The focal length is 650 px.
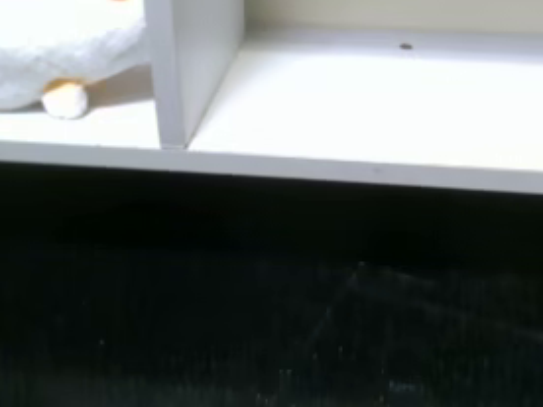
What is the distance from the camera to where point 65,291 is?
36.4 centimetres

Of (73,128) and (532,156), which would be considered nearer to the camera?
(532,156)

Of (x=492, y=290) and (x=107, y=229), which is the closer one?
(x=492, y=290)

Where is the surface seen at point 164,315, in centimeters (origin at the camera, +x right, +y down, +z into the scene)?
(-5.8, 6.1, 34.6)

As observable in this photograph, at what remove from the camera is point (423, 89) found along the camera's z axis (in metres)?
0.37

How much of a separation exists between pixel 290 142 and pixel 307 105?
0.146 feet

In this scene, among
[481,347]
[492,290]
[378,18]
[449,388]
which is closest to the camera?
[449,388]

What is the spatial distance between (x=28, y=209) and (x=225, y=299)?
166mm

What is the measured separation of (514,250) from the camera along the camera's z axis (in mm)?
390

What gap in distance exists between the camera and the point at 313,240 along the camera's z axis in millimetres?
404

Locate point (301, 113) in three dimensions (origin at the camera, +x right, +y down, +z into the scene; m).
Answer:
(0.017, -0.047, 0.348)

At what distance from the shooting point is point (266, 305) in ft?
1.15

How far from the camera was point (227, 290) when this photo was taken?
363 millimetres

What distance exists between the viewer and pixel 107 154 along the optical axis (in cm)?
32.2

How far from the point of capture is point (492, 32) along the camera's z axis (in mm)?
450

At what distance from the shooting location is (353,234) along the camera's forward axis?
1.336 ft

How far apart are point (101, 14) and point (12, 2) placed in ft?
0.14

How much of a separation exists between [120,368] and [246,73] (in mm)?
187

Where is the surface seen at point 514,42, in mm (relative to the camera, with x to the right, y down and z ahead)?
(164, -108, 439)

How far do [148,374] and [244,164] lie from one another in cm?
11.2

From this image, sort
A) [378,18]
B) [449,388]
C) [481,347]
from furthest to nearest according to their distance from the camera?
1. [378,18]
2. [481,347]
3. [449,388]

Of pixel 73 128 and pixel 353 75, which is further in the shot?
pixel 353 75

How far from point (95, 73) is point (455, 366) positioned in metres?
0.23
